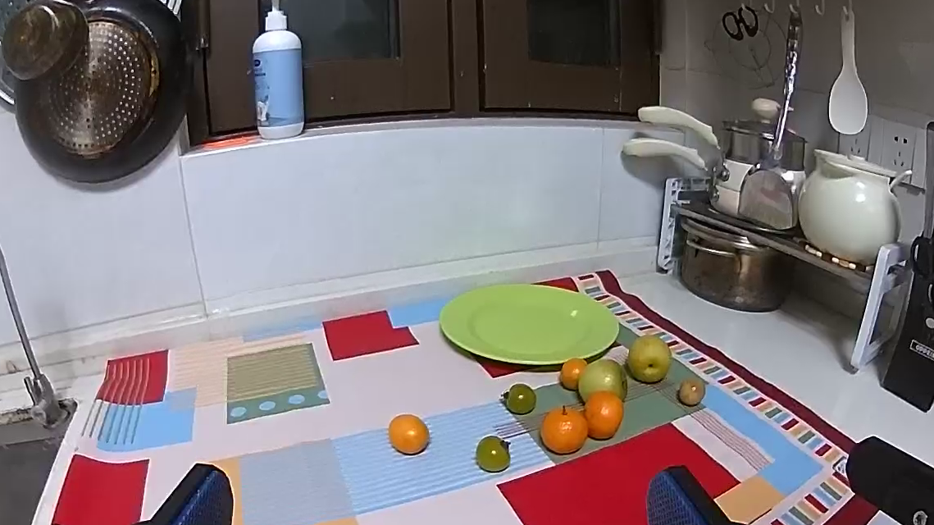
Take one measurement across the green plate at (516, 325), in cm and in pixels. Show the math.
Real size ≈ 22.2 cm
Opposite edges: (439, 325), (618, 325)
Size in pixels = 618 - 439 = 179 px
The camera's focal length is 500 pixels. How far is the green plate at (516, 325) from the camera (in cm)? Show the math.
Distance = focal length · real size / size in pixels = 500 · 22.2 / 179 = 62.0 cm
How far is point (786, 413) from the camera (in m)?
0.438
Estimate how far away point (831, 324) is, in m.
0.623
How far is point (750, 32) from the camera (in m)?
0.606
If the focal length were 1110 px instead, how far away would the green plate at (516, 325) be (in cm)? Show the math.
Distance = focal length · real size / size in pixels = 1110 · 22.2 / 179 = 137.7 cm
